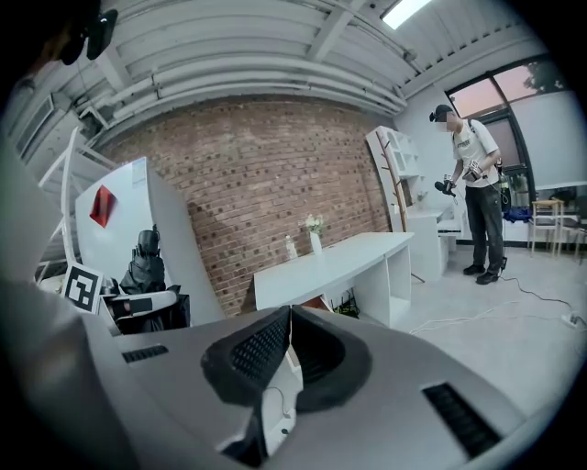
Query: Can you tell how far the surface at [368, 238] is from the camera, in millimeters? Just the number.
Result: 1153
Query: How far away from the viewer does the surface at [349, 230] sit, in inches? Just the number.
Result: 55.0
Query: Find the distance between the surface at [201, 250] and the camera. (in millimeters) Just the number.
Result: 954
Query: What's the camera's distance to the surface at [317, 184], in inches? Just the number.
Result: 50.0
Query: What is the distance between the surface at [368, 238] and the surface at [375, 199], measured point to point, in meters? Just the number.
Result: 0.707
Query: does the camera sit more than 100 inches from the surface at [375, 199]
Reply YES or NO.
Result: NO.
